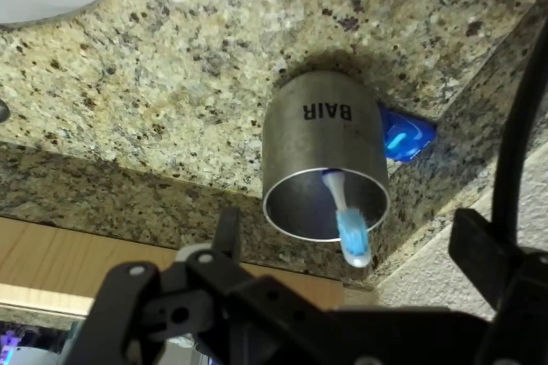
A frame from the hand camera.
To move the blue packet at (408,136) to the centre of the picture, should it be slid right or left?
left
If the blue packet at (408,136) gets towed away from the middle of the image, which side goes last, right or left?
left
